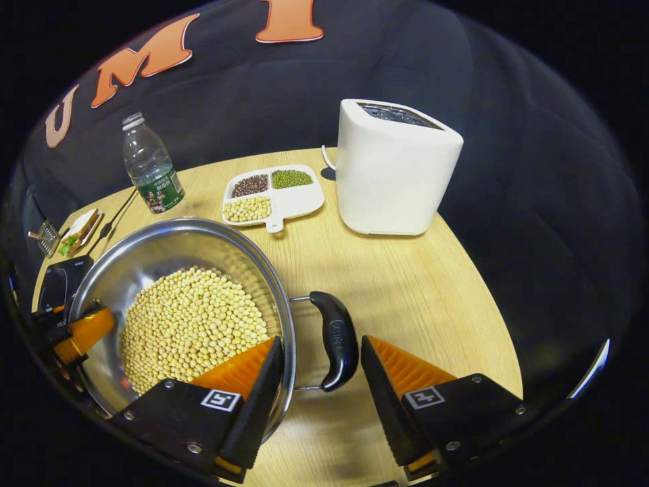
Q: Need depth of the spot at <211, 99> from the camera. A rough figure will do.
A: Approximately 14 inches
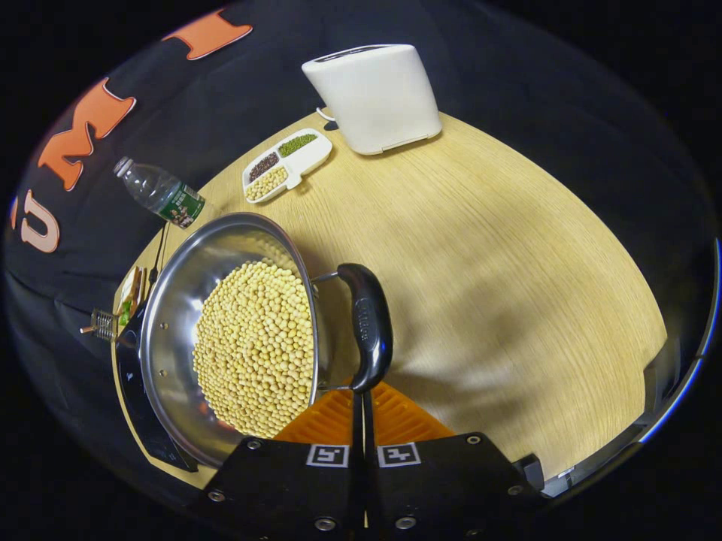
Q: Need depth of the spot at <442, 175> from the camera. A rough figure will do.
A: Approximately 9 inches
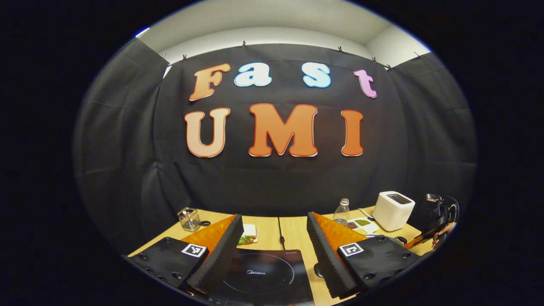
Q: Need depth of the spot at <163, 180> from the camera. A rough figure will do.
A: Approximately 27 inches
